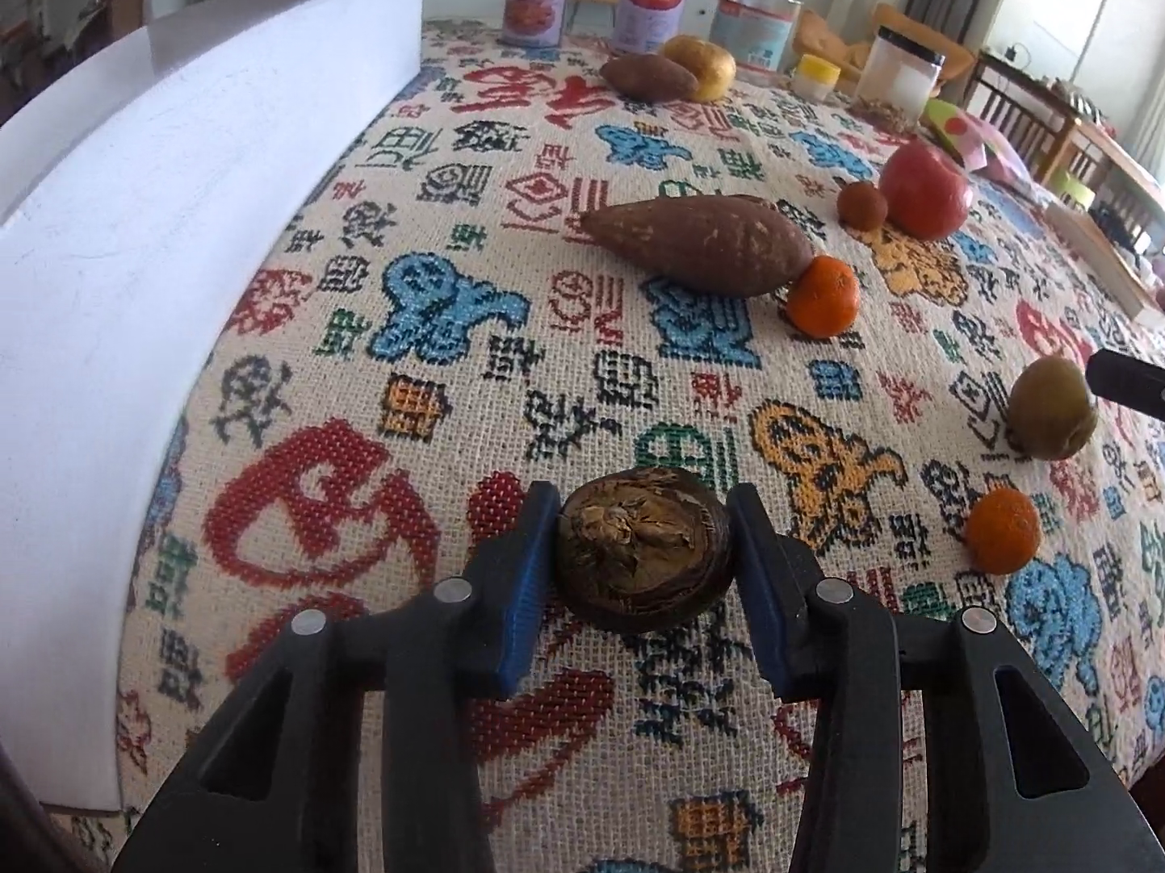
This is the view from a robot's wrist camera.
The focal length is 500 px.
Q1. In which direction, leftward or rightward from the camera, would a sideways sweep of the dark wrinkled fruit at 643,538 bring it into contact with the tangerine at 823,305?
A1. rightward

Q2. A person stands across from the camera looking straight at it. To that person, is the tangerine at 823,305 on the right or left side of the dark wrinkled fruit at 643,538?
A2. left

